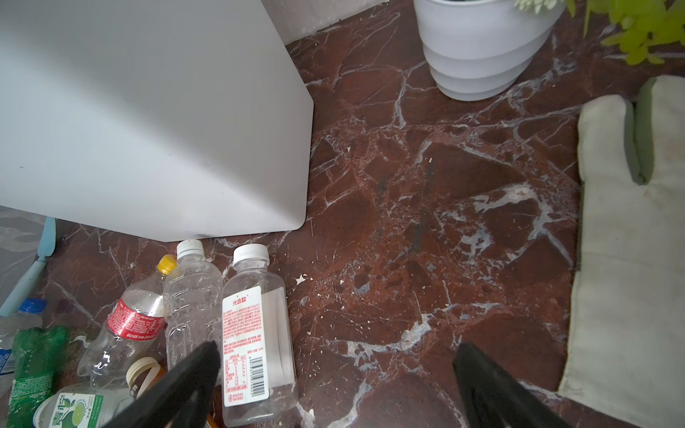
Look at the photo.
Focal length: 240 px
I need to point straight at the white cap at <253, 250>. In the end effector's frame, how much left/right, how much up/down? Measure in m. 0.089 m left and 0.070 m down
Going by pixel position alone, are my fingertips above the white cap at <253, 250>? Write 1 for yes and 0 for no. 0
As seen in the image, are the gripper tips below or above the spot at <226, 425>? above
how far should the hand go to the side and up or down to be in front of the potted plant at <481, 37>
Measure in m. 0.120 m right and 0.119 m up
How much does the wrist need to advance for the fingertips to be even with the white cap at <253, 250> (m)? 0.169 m
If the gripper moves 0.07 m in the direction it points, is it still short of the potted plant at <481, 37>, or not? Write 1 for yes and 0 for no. 1
